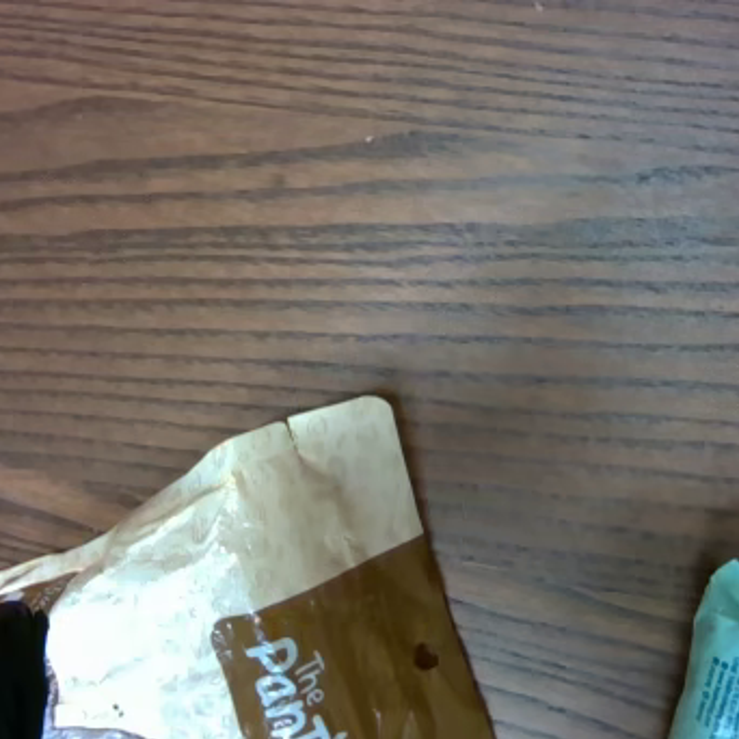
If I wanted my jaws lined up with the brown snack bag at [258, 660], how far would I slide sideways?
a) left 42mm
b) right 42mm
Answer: a
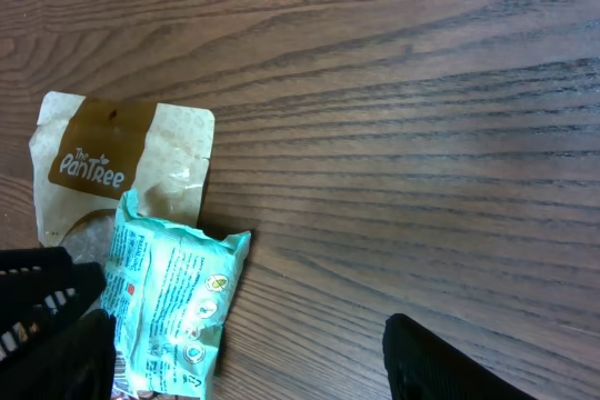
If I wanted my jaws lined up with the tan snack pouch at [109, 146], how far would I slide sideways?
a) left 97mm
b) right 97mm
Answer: a
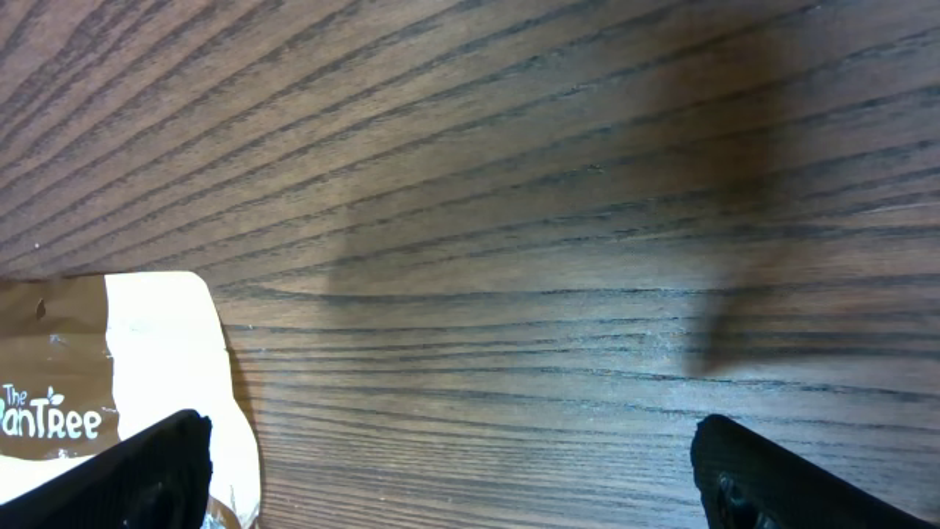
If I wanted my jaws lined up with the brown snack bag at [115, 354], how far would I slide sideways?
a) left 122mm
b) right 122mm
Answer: a
